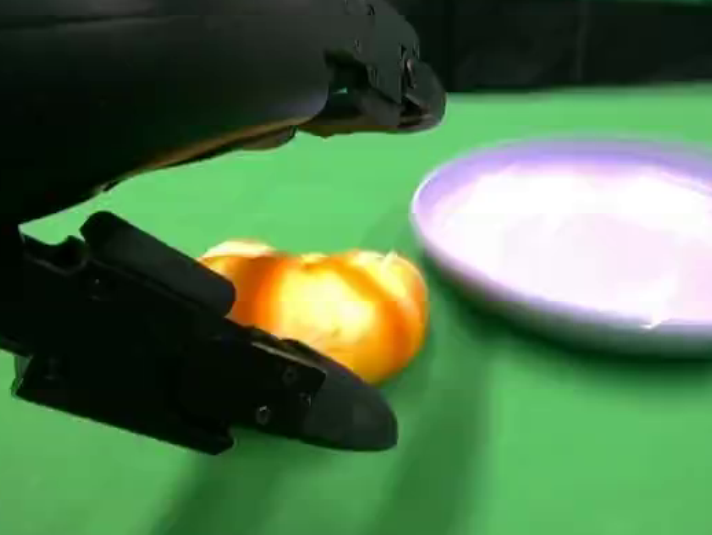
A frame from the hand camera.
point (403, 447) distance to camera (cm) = 17.9
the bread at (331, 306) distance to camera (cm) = 18.1
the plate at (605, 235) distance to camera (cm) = 28.8
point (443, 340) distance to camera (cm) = 22.6
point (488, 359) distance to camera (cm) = 21.5
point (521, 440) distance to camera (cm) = 18.0
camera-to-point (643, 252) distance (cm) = 27.3
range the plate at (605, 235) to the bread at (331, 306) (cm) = 17.8
